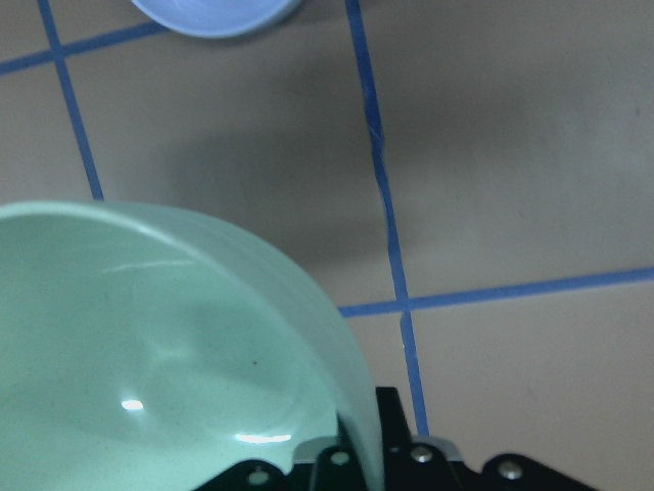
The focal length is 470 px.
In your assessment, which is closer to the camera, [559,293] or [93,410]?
[93,410]

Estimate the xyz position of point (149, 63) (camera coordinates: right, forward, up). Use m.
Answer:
(-0.143, 0.375, 0.145)

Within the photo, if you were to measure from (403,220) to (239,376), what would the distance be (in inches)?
8.42

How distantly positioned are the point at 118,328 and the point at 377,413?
0.364 feet

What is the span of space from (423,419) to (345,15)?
0.325 metres

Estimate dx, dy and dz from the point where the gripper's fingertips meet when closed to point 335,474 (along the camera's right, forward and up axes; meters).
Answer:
(-0.011, -0.053, 0.006)

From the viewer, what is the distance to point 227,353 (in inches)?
7.52

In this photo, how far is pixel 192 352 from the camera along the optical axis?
0.194 metres

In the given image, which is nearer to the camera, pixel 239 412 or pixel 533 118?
pixel 239 412

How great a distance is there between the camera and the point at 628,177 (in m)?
0.338

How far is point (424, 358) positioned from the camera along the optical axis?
15.31 inches

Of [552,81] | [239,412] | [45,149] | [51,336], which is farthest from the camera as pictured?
[45,149]

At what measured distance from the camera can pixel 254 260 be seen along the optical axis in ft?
0.468

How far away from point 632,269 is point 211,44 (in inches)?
14.12

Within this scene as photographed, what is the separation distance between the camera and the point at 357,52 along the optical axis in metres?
0.349

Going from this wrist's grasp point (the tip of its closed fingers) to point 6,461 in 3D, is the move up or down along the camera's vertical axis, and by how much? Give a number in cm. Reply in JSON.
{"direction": "down", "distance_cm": 2.0}

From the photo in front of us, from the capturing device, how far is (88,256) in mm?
164

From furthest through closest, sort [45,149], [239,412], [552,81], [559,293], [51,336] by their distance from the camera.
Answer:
[45,149] > [559,293] > [552,81] > [239,412] > [51,336]

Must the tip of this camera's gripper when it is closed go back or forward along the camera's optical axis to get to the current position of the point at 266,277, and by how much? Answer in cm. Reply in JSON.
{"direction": "back", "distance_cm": 2.1}

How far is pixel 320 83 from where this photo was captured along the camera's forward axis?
0.357 meters

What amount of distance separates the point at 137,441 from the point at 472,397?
28.0 cm

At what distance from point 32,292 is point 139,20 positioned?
0.942 feet

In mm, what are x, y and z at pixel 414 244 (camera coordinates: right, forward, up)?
(66, 372, 2)

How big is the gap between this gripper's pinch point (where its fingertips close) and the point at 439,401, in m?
0.257

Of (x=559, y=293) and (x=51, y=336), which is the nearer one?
(x=51, y=336)

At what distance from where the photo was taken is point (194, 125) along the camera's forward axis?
380 mm

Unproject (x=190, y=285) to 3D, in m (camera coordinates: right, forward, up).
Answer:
(-0.052, 0.178, -0.014)
